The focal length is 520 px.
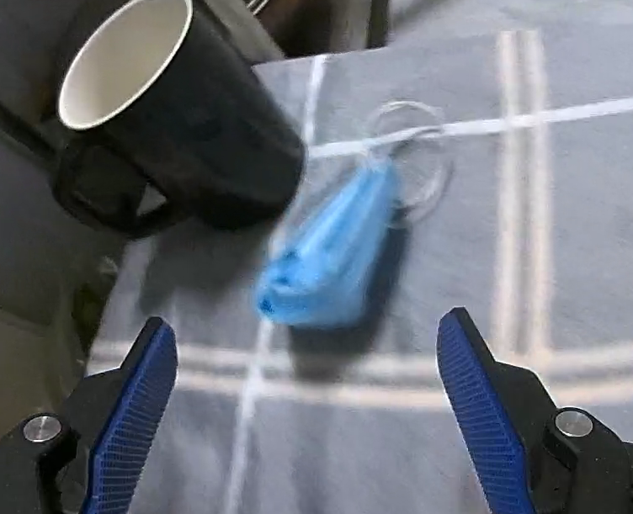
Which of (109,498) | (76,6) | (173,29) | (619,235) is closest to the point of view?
(109,498)

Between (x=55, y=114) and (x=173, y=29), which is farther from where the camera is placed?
(x=55, y=114)

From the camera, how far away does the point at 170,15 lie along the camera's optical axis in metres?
0.218

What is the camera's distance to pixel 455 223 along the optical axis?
0.236 m

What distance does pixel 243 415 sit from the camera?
9.68 inches

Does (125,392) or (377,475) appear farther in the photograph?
(377,475)

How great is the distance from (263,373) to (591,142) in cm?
19.4

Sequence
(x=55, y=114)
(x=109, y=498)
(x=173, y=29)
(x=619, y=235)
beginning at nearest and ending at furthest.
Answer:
(x=109, y=498), (x=619, y=235), (x=173, y=29), (x=55, y=114)

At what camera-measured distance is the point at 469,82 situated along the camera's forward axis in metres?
0.258

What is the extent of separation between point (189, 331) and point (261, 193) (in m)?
0.086

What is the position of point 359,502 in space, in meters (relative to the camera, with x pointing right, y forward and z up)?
(0.019, 0.207, -0.107)

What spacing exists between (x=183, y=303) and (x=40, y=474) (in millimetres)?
224

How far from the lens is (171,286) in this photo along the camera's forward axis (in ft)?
0.972

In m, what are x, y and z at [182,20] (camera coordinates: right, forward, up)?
(-0.061, 0.211, 0.106)

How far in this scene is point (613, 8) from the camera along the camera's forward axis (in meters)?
0.481

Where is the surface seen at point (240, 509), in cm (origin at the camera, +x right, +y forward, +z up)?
(-3.6, 22.6, -12.2)

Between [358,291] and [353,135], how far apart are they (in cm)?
10.5

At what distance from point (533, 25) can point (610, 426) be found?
0.503m

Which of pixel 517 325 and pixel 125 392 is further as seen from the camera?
pixel 517 325

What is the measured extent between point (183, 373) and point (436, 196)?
0.162 meters

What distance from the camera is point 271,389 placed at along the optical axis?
9.66 inches

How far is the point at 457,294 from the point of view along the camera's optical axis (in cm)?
22.4

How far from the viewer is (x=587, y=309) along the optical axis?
195mm
